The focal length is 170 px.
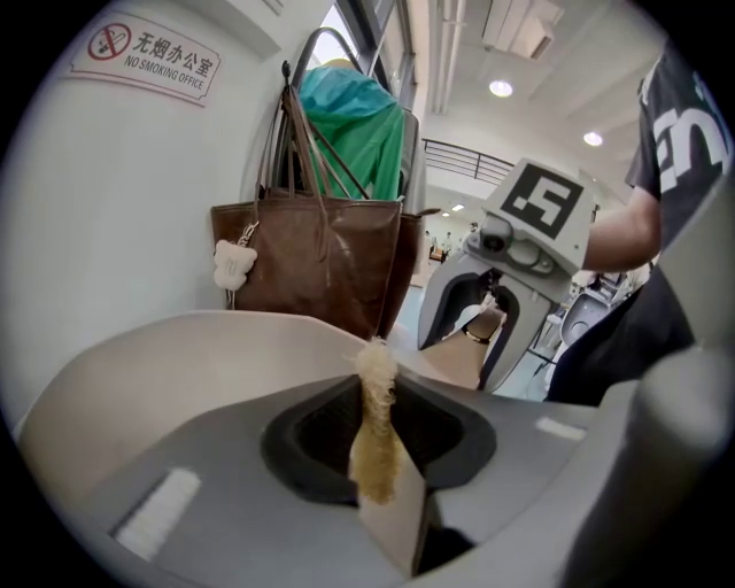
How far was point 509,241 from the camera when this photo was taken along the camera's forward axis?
111 mm

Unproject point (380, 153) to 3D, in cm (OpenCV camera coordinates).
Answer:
(2.9, -37.8, 40.1)

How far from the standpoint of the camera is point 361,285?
0.257 meters

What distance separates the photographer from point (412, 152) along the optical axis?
44.1 cm

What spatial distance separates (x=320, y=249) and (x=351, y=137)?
0.373 m

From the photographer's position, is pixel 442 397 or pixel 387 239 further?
pixel 387 239

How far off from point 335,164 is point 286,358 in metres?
0.471

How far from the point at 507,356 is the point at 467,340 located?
0.037 m

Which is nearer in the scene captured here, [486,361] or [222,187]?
[486,361]

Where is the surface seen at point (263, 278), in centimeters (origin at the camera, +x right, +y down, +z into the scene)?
(-18.1, -2.1, 26.7)

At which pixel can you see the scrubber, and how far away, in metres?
(376, 373), 0.097 metres

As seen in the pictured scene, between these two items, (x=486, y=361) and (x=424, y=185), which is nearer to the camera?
(x=486, y=361)

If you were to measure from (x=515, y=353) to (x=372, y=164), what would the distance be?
50.9 cm

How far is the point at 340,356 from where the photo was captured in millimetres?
138

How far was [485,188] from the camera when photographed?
9.673 feet

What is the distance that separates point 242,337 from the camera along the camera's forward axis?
0.139 metres

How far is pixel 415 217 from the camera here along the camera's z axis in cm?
25.4

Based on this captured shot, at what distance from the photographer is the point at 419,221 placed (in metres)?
0.256
